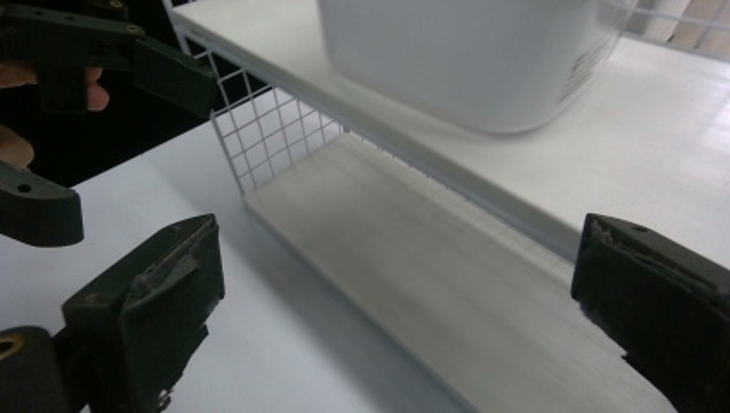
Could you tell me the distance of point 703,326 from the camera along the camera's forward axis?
0.060 meters

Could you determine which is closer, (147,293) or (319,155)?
(147,293)

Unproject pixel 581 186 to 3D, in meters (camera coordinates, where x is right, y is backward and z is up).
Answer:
(0.074, -0.127, 0.007)

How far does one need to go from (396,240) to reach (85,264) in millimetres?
302

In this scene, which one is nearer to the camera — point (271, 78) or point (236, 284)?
point (271, 78)

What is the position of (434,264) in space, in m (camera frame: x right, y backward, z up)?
(0.062, -0.329, -0.051)

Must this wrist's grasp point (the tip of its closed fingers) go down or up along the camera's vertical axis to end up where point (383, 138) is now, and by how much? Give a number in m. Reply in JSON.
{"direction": "up", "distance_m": 0.036}

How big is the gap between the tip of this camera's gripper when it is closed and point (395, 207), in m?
0.265

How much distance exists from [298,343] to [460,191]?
21.5cm

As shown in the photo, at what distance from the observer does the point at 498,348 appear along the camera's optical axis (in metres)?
0.277

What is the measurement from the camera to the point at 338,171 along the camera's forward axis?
416 millimetres

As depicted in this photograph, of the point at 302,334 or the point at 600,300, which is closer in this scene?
the point at 600,300

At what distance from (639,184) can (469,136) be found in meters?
0.060

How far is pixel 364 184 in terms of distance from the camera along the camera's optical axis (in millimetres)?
400

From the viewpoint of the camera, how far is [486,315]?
295mm

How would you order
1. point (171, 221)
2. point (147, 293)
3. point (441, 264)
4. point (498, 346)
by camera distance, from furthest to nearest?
point (171, 221) → point (441, 264) → point (498, 346) → point (147, 293)

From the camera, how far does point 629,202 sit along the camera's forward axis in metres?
0.122

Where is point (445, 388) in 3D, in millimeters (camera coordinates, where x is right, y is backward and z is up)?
(59, -273, -134)

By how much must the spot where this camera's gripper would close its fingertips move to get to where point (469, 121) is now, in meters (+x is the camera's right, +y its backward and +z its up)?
(0.032, -0.033, 0.040)

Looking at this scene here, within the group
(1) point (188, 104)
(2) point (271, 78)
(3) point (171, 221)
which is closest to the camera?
(1) point (188, 104)

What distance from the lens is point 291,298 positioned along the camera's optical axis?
0.329 metres

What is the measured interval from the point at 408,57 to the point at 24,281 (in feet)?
1.353

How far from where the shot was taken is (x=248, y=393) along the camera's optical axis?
27.8 centimetres

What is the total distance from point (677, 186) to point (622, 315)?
0.079m

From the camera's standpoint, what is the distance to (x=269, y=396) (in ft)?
0.904

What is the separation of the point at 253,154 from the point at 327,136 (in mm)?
92

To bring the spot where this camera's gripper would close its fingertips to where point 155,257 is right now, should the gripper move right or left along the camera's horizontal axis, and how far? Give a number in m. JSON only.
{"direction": "left", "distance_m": 0.046}
